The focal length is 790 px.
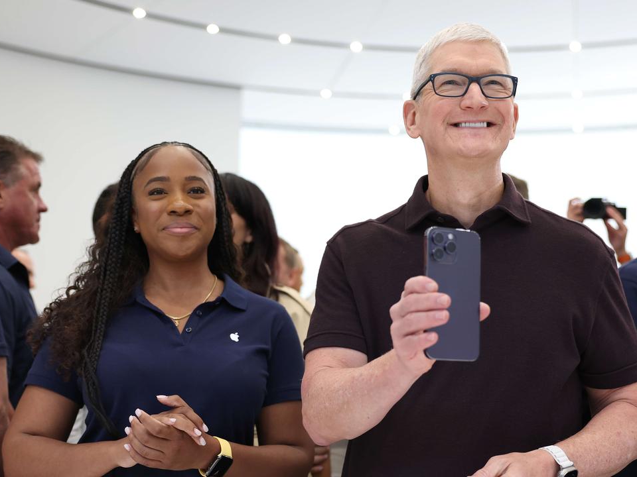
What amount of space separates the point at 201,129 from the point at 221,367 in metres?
7.32

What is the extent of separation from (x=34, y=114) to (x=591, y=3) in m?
5.42

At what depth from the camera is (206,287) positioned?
2302 mm

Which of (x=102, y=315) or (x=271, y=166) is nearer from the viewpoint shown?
(x=102, y=315)

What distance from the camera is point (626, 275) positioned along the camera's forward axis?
2.40 meters

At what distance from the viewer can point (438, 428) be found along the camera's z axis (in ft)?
5.10

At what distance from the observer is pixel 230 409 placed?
2.08 m

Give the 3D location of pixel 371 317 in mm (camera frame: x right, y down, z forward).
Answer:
(109, 163, 1633)

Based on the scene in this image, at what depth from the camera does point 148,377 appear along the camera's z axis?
206 cm

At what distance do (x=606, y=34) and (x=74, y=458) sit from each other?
270 inches

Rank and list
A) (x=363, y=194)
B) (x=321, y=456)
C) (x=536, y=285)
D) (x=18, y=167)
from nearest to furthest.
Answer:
(x=536, y=285), (x=321, y=456), (x=18, y=167), (x=363, y=194)

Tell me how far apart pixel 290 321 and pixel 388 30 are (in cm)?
569

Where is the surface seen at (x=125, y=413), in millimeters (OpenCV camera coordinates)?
(-498, 452, 2057)

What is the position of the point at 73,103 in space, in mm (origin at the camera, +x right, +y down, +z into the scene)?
(-2563, -1420, 8379)

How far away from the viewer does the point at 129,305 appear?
225cm

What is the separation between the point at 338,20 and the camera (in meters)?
7.35

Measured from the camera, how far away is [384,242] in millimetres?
1682

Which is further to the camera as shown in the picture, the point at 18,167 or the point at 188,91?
the point at 188,91

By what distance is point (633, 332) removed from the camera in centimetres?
165

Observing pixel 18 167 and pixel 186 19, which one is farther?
pixel 186 19

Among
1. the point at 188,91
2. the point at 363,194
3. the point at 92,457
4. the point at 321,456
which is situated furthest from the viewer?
the point at 363,194

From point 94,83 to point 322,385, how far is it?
7731 millimetres

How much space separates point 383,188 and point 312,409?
30.9ft
